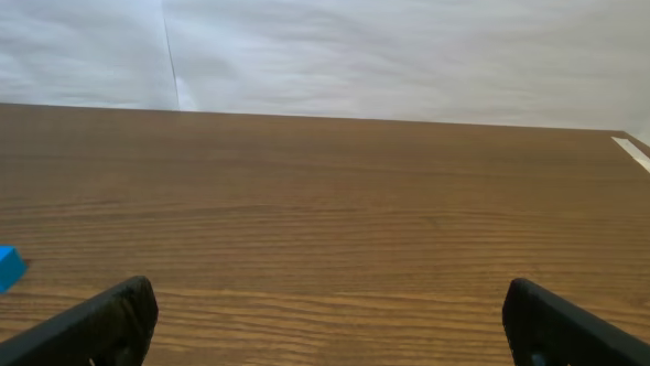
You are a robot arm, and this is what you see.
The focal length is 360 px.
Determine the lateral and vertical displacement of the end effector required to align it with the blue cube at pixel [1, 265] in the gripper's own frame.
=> 26.8 cm left, 12.0 cm down
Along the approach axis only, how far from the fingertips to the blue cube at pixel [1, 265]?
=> 14.7 cm
